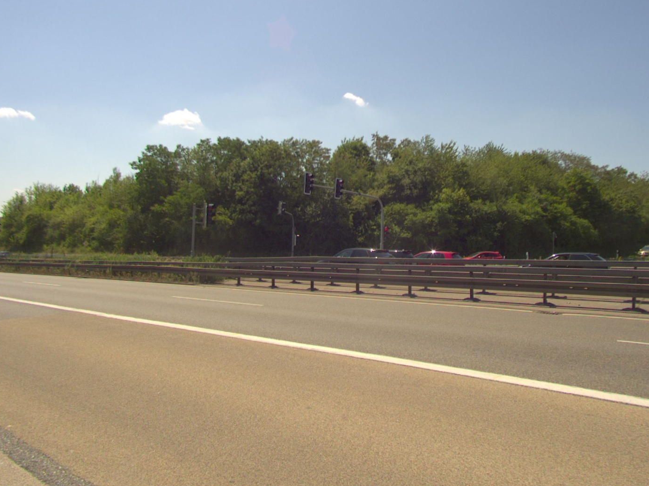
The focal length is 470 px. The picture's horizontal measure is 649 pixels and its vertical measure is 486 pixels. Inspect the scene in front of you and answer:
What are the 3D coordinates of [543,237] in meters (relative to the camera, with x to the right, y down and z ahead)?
(27.27, -0.74, 57.84)

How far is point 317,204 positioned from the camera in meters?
55.8

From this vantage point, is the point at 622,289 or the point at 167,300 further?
the point at 167,300

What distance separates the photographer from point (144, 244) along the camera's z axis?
6216 centimetres

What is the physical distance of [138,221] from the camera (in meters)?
64.6

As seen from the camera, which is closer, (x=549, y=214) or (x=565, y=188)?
(x=549, y=214)

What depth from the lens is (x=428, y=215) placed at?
55.3m

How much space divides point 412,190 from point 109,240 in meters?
43.3

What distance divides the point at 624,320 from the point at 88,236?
74872 millimetres

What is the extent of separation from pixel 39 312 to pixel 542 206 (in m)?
60.3

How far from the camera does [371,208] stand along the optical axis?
56704 mm

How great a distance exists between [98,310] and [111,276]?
52.4ft

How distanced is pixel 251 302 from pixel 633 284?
9.73 m

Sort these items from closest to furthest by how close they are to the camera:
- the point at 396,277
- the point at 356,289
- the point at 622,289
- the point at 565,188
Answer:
the point at 622,289, the point at 396,277, the point at 356,289, the point at 565,188

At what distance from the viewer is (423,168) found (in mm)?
59008

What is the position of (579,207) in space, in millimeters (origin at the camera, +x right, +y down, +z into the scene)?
(35093, -4755, 63476)

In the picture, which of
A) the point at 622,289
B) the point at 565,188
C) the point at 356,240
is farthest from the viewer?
the point at 565,188

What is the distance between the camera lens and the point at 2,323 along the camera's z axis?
30.2 ft

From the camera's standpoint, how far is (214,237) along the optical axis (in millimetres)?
56843

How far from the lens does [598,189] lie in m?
61.4

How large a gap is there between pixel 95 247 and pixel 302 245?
33.9 m

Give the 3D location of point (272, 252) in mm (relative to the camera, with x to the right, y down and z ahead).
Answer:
(-6245, 1122, 56253)

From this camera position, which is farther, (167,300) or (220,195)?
(220,195)
